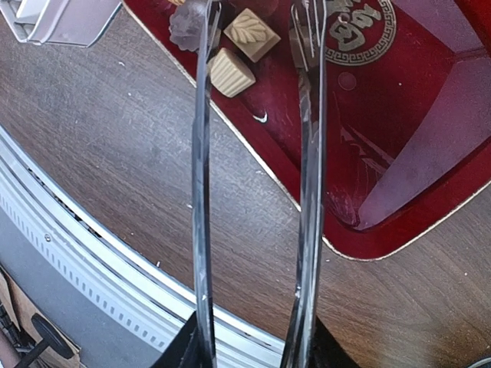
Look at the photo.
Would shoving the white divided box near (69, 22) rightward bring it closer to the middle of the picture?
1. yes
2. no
1
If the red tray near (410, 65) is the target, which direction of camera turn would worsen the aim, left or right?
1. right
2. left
2
